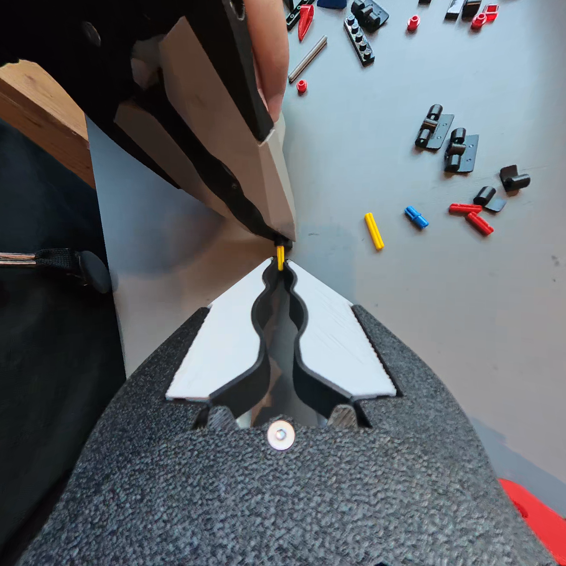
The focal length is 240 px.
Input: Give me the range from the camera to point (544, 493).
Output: 11.3 cm, roughly.
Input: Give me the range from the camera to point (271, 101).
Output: 11.3 cm, roughly.
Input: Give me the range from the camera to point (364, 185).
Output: 15.3 cm, roughly.
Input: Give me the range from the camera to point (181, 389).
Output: 6.5 cm, roughly.
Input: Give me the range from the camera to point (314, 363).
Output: 7.2 cm, roughly.
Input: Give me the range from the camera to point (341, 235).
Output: 15.2 cm, roughly.
